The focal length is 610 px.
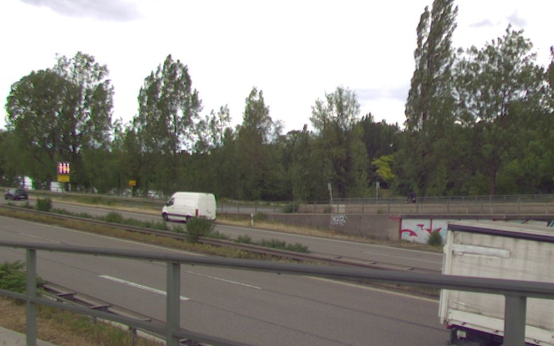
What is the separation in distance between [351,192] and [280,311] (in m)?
54.1

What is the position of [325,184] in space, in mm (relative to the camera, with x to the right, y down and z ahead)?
(5579, 1296, 70188)

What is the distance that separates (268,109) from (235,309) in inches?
2297

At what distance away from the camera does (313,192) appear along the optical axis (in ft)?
231

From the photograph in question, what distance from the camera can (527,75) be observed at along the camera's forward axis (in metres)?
42.7

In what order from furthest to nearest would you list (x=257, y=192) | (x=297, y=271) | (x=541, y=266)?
(x=257, y=192), (x=297, y=271), (x=541, y=266)

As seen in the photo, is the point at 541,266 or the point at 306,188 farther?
the point at 306,188

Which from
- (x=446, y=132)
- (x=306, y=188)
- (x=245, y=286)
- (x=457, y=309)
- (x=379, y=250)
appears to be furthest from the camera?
(x=306, y=188)

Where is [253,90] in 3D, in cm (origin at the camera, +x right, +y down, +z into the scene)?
(-279, -1035, 8072)

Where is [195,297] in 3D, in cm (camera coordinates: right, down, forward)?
(-274, 410, 2115)

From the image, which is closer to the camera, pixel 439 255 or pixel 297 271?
pixel 439 255

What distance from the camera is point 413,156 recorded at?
55.8m

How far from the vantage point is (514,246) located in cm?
1200

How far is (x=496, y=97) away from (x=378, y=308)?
29.6 meters

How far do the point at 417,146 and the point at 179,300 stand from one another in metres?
39.3

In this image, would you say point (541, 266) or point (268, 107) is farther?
point (268, 107)

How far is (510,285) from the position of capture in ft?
39.3

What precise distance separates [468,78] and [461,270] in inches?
1408

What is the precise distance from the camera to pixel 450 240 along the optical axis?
13.2m

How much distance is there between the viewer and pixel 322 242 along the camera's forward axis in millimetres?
42136

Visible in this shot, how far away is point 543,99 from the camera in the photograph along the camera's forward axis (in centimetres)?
3949

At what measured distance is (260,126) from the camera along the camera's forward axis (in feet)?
243

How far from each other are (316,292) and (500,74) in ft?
95.6
